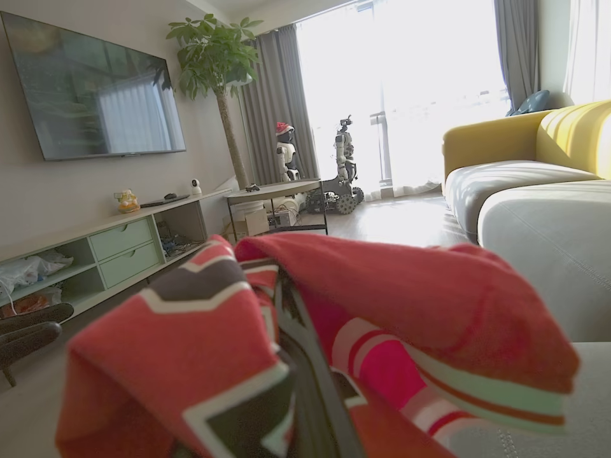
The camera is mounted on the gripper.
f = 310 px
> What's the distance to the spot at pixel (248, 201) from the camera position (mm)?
2325 millimetres
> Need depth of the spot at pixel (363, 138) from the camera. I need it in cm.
385.4 centimetres
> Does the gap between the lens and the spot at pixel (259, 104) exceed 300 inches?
no
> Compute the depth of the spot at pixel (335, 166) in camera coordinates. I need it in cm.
373.0 centimetres
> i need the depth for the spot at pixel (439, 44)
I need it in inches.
135.7 inches
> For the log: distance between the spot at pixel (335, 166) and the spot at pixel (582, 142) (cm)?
225.0 centimetres
